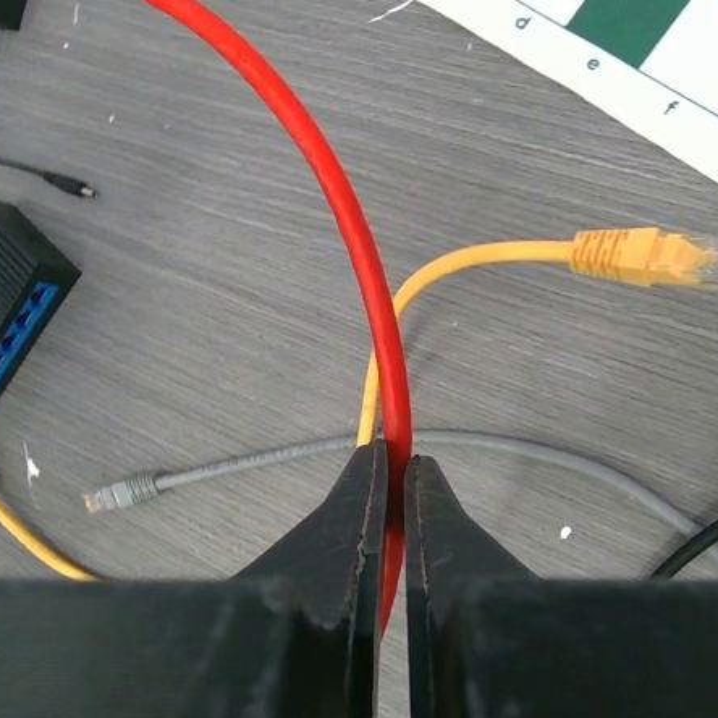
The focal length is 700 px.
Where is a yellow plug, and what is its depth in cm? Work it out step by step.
Pixel: (642, 257)
Opposite edges: (658, 284), (660, 231)
Size in pixels = √((660 − 658)² + (284 − 231)²) = 53 px
True size ≈ 1.4 cm
Distance from the camera = focal length × true size / size in pixels = 700 × 1.4 / 53 = 18.5 cm
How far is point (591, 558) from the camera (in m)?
0.274
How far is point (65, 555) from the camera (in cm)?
35.8
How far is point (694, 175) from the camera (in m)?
0.269
